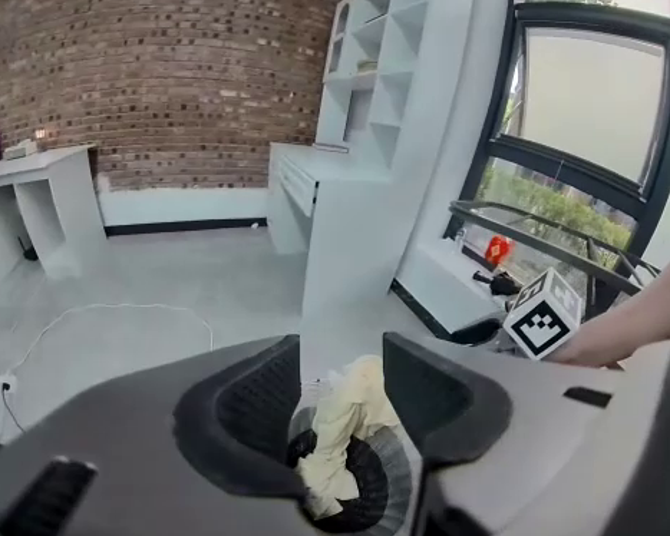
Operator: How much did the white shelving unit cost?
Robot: I can't tell what the shelving unit cost just from looking at it.
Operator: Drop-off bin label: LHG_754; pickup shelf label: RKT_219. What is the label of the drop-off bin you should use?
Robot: The drop-off bin's label is LHG_754.
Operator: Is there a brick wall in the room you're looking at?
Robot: Yes, there is a brick wall at the back of the room.
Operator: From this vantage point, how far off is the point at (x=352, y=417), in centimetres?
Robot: approx. 47.5 cm
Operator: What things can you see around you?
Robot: I can see a brick wall, white desks with shelves, a dark-framed window, a white cable on the floor, a cube with black-and-white markers, a person's arm, and a pale crumpled item between my gripper's jaws.
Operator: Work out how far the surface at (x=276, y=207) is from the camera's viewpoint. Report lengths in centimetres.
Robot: approx. 145.1 cm
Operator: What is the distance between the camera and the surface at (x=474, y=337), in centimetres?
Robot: approx. 32.8 cm
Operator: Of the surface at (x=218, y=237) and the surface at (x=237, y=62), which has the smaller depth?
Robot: the surface at (x=237, y=62)
